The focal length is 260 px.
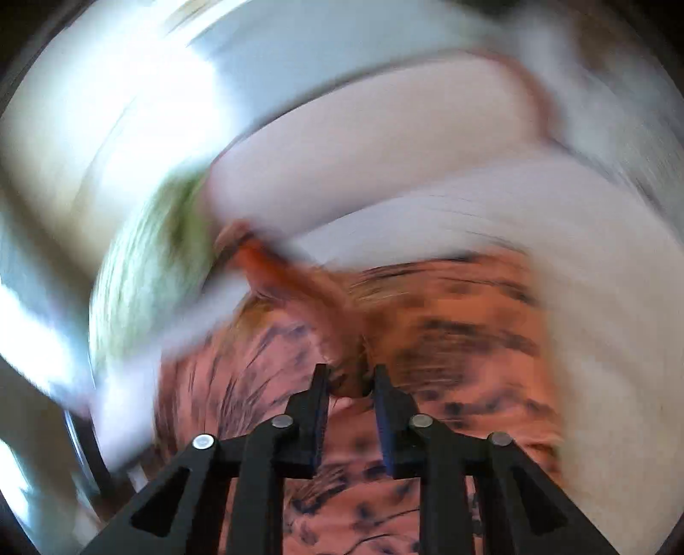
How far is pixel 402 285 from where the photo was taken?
0.25m

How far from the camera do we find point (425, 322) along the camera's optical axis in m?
0.21

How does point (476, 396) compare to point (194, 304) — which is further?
point (194, 304)

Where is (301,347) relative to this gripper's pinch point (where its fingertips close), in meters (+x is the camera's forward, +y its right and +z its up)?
(0.124, -0.043, -0.014)

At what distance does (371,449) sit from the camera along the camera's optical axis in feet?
0.54

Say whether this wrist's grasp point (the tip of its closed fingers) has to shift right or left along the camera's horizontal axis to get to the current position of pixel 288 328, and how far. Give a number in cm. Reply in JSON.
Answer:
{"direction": "left", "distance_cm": 6.0}

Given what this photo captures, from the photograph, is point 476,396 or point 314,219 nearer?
point 476,396

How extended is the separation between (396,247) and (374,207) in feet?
0.44

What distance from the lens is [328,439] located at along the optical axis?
0.606 feet

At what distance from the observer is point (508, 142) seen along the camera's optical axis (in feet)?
1.15

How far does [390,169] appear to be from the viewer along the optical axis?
40.6cm

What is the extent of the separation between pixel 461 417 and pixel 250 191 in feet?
1.58

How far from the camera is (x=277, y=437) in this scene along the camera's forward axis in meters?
0.07

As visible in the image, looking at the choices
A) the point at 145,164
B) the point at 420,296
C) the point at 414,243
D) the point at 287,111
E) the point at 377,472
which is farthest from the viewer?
the point at 145,164

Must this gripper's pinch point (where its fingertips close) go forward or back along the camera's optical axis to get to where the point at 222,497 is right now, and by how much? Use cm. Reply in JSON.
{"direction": "back", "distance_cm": 7.5}

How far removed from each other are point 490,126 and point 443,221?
0.808ft

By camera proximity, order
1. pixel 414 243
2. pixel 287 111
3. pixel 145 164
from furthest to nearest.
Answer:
pixel 145 164
pixel 287 111
pixel 414 243

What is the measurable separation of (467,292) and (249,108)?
54.8cm

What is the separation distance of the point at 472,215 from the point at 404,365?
0.23 meters

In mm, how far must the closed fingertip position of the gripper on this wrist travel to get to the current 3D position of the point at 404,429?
59

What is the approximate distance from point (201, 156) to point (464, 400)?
805 millimetres

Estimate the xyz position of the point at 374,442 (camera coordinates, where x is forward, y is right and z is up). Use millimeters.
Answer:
(170, 23, -107)

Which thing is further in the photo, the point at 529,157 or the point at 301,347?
the point at 529,157

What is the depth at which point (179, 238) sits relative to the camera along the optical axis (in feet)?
1.40

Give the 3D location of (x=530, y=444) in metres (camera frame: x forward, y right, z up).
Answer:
(0.117, 0.121, -0.096)

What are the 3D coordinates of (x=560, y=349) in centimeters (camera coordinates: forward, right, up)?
(15.6, 17.7, -4.3)

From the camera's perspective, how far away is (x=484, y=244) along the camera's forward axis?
10.52 inches
